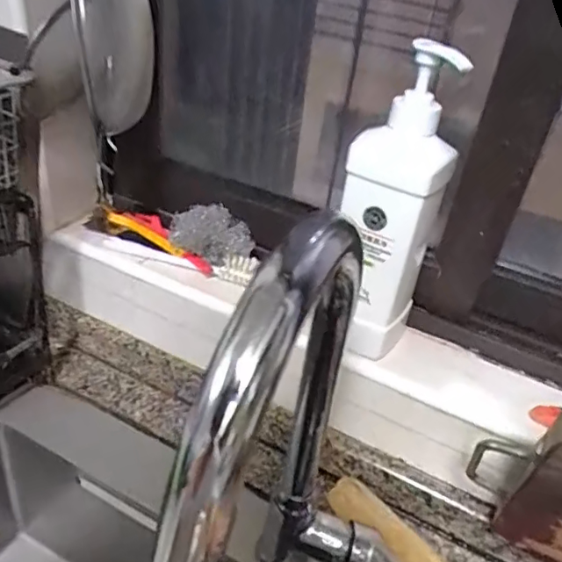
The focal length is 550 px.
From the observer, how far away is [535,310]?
1.875 ft

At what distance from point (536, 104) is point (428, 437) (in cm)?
32.7

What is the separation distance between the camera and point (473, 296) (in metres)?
0.576

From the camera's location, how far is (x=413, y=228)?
0.474 meters

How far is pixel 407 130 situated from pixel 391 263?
0.115m

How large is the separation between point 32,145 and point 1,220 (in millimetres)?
91

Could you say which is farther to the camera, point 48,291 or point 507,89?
point 48,291

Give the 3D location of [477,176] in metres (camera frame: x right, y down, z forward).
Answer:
(0.181, -0.097, 0.510)

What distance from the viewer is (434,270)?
22.53 inches

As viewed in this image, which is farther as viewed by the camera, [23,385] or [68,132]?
[23,385]

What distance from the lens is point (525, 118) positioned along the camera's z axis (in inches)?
18.85

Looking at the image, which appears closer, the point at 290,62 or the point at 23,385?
the point at 23,385

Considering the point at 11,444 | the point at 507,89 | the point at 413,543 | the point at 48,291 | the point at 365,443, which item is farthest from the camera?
the point at 48,291

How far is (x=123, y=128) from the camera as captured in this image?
579 mm

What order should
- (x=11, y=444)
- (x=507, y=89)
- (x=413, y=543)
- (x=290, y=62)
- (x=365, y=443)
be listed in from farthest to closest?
(x=290, y=62) > (x=11, y=444) > (x=365, y=443) > (x=413, y=543) > (x=507, y=89)

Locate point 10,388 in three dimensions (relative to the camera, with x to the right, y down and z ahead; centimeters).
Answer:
(-32.0, 12.7, 65.5)

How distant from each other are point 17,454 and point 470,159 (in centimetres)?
60.5

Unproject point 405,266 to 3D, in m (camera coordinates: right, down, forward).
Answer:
(0.112, -0.013, 0.498)

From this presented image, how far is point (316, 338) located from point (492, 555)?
1.173ft

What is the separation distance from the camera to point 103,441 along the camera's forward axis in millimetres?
635

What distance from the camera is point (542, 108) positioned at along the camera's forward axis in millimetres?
476

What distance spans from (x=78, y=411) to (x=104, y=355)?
81 mm

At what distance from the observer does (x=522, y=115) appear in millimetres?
478
